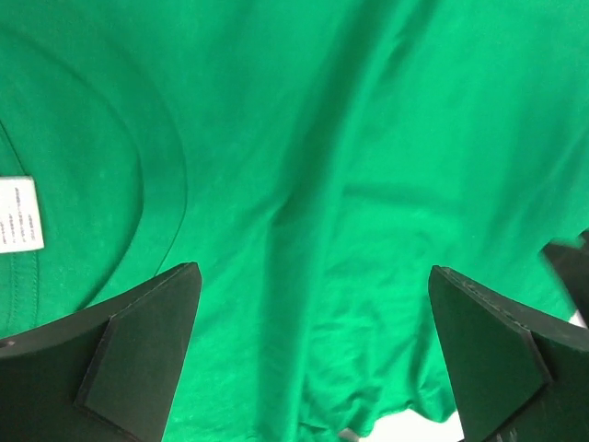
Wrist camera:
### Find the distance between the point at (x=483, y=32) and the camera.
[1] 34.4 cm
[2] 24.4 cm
2

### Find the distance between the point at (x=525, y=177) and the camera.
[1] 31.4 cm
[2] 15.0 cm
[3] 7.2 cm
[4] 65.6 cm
1

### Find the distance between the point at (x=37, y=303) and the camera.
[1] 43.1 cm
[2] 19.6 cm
2

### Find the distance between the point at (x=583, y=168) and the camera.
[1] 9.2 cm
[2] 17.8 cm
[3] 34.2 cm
3

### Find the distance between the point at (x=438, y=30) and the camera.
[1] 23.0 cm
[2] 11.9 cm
1

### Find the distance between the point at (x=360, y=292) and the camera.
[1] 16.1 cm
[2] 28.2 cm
2

